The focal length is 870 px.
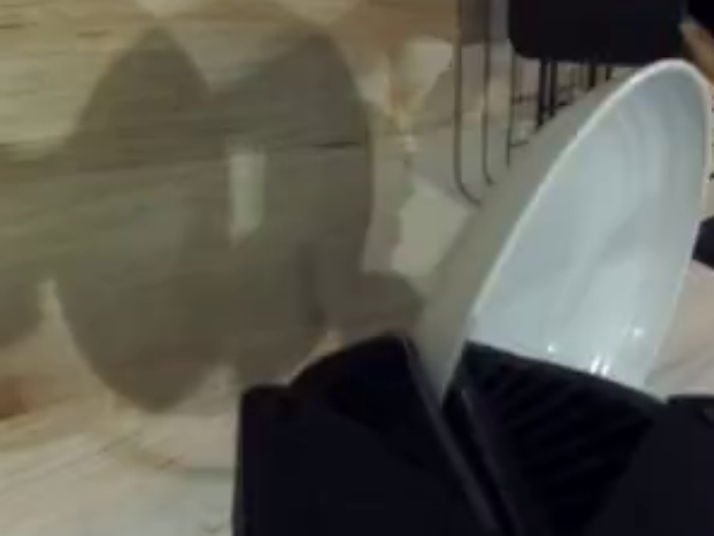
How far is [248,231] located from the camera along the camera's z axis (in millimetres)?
371

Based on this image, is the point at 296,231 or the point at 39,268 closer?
the point at 39,268

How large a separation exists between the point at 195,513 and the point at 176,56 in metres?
0.20

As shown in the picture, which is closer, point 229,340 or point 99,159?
point 99,159

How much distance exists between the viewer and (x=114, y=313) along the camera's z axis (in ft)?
1.07

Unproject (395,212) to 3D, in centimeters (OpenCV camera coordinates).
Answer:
(1.8, -2.7, 43.9)

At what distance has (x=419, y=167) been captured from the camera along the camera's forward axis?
0.45 meters

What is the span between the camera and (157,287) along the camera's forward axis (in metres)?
0.34

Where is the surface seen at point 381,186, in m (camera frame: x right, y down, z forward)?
(0.010, -0.039, 0.427)

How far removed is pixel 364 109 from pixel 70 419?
0.634 ft

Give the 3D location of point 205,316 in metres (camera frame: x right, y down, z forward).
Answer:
(-0.063, 0.020, 0.361)

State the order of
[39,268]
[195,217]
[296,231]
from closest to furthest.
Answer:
1. [39,268]
2. [195,217]
3. [296,231]

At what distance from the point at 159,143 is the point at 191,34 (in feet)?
0.14

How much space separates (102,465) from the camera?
1.107 feet

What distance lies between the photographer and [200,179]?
1.136 feet

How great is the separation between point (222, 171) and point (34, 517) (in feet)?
0.51

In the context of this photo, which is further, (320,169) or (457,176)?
(457,176)

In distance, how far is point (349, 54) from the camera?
0.40m

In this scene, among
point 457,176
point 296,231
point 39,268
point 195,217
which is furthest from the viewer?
point 457,176

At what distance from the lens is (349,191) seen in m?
0.41

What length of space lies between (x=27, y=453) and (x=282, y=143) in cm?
16.5

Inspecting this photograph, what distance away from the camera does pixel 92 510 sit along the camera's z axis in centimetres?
33.8

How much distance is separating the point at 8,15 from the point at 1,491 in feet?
0.56
